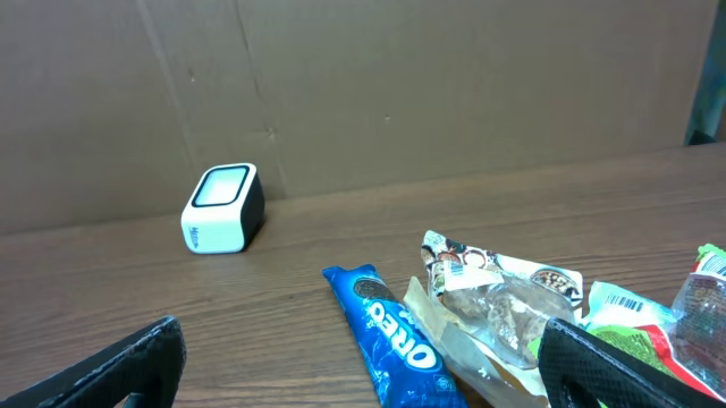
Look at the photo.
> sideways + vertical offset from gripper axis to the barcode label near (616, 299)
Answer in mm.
right: 198, down: 115
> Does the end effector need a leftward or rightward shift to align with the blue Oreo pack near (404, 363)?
right
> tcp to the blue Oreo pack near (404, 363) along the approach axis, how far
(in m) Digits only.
0.126
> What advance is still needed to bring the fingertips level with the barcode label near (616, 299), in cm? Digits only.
15.5
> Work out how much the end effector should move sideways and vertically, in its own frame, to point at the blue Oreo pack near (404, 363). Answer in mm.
right: 32, down: 150
